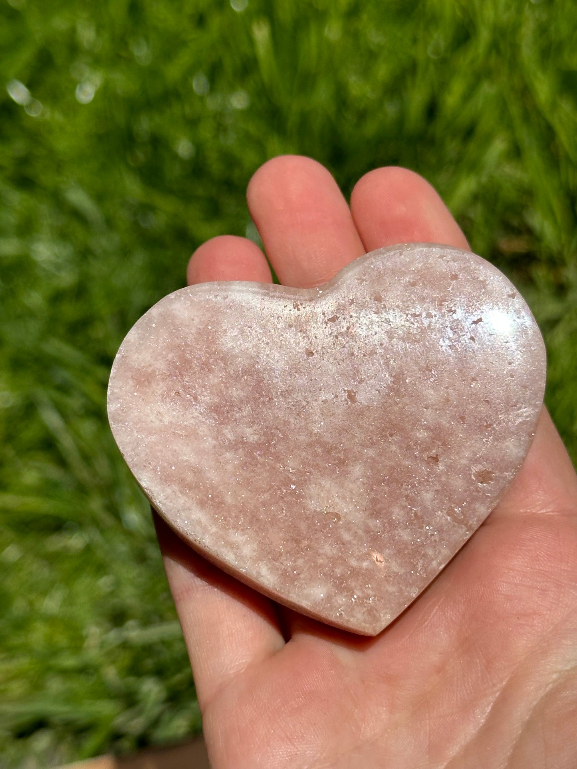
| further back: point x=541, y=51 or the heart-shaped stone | point x=541, y=51 |
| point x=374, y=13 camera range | 247 millimetres |
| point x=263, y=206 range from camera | 219 millimetres |
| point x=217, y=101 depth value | 245 millimetres |
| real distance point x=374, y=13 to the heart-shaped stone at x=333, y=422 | 109 millimetres |
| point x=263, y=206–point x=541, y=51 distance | 76 millimetres |
